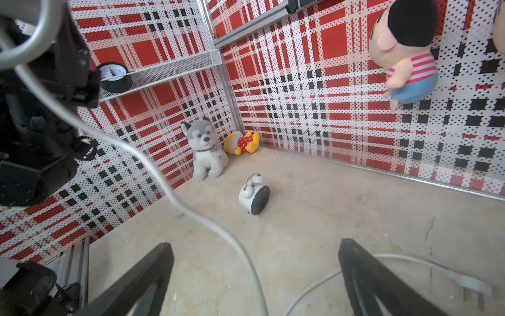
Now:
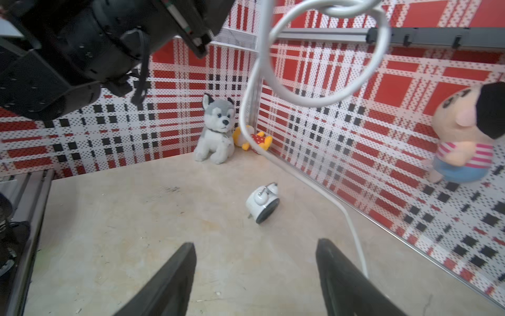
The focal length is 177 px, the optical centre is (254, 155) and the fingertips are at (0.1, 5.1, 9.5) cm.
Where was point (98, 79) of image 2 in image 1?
[63, 155]
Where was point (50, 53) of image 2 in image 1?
[16, 157]
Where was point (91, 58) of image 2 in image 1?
[41, 147]
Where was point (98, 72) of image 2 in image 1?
[54, 152]
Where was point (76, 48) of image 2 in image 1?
[27, 147]
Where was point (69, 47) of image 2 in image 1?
[24, 148]
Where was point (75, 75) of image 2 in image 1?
[41, 162]
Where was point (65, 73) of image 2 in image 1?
[32, 164]
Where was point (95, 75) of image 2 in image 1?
[55, 155]
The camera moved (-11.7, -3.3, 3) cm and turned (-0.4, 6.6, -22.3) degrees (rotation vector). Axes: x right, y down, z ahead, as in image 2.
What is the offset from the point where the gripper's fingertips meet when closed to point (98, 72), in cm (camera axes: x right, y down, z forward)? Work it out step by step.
Same point in image 1: (54, 152)
Lens distortion: small
Corrected for the turn = (54, 152) rotated by (0.4, -6.6, 22.3) degrees = (20, 58)
Parallax in x = 20 − 98 = -78 px
Pixels from centre = 20 − 254 = -234 px
Depth = (focal length × move right − pixels from centre × move ahead) ÷ parallax = (177 × (-11.7) − (-234) × 3) ÷ (-78) = (-2070.9 − (-702)) ÷ (-78) = -1368.9 ÷ (-78) = 17.6 cm
Right of the camera ≈ -15.6 cm
Down from the camera ≈ -7.7 cm
Offset = (right, down, depth) − fingertips = (-15.6, -7.7, 17.6) − (0.1, 5.1, 9.5) = (-15.7, -12.8, 8.1) cm
Between the fingers? no
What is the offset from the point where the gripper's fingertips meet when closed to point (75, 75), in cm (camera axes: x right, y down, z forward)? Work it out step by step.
Same point in image 1: (41, 162)
Lens distortion: small
Corrected for the turn = (41, 162) rotated by (0.4, -6.6, 22.3) degrees = (0, 63)
Parallax in x = 0 − 75 = -75 px
Pixels from centre = 0 − 254 = -254 px
Depth = (focal length × move right − pixels from centre × move ahead) ÷ parallax = (177 × (-11.7) − (-254) × 3) ÷ (-75) = (-2070.9 − (-762)) ÷ (-75) = -1308.9 ÷ (-75) = 17.5 cm
Right of the camera ≈ -17.8 cm
Down from the camera ≈ -7.4 cm
Offset = (right, down, depth) − fingertips = (-17.8, -7.4, 17.5) − (0.1, 5.1, 9.5) = (-17.9, -12.5, 8.0) cm
Between the fingers? no
